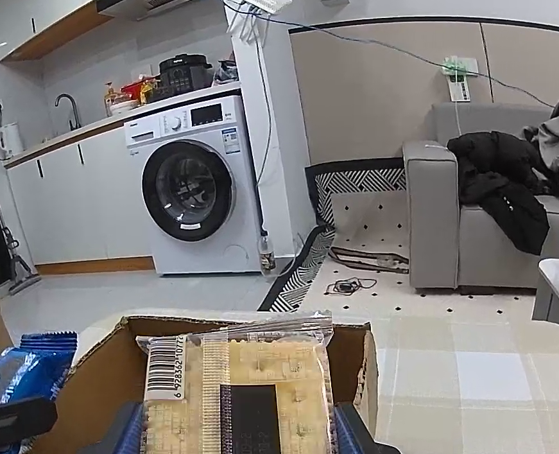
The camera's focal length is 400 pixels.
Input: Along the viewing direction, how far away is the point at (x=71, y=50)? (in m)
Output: 2.61 meters
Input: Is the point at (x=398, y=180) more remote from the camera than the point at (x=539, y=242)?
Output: yep
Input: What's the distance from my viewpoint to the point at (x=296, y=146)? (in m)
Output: 2.27 meters
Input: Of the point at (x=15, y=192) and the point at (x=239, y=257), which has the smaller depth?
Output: the point at (x=239, y=257)
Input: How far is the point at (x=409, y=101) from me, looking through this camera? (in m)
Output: 2.25 meters
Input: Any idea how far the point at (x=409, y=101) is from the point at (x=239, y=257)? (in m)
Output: 1.40 meters
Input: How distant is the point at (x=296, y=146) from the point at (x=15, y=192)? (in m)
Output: 2.16 meters
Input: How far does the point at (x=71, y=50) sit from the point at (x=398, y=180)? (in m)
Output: 2.60 meters
